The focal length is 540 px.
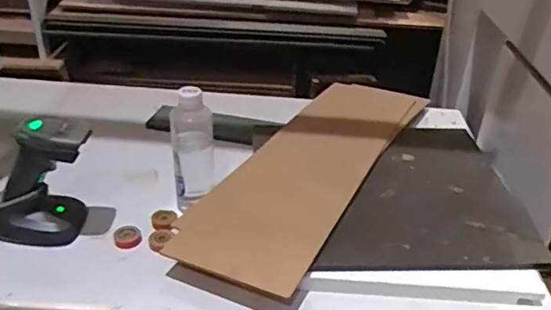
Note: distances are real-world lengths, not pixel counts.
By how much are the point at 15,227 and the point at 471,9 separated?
926mm

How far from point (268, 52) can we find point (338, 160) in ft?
3.697

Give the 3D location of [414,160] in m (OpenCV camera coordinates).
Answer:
(0.230, 0.009, 0.885)

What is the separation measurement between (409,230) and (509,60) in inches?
15.07

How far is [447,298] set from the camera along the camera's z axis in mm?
678

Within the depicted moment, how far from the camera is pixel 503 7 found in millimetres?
1047

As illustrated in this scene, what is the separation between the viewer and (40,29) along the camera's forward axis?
188.1 centimetres

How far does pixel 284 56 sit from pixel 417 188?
119.1 cm

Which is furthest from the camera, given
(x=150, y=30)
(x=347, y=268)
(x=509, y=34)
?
(x=150, y=30)

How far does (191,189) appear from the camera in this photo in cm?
82.3

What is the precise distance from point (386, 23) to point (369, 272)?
132.7cm

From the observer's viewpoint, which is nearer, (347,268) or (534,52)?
(347,268)

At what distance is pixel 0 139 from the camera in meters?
0.956

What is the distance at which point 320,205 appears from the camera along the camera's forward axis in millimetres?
768

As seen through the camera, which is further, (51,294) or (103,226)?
(103,226)

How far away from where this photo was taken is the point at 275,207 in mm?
758

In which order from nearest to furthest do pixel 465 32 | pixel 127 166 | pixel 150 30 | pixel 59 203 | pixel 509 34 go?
pixel 59 203 → pixel 127 166 → pixel 509 34 → pixel 465 32 → pixel 150 30

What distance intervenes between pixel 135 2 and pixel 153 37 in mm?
154

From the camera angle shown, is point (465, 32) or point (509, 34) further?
point (465, 32)

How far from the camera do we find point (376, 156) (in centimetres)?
89.4

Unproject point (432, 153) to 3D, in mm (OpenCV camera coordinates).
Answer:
(267, -3, 908)

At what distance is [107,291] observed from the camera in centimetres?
68.8

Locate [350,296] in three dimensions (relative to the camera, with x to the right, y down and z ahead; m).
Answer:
(0.096, 0.180, 0.678)
